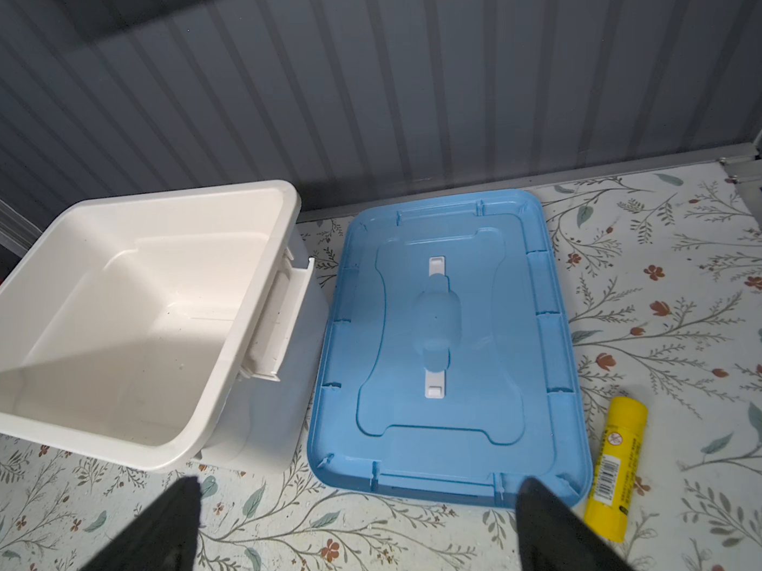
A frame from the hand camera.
For a robot that picked up the blue lid at <447, 310>, which way would it carry it to reach the empty white bin at <250, 198>, left or right in the frame? Return JSON. -> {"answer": "left"}
To head to the empty white bin at <250, 198>, should the blue lid at <447, 310> move down or up in the image? Return JSON. -> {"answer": "up"}
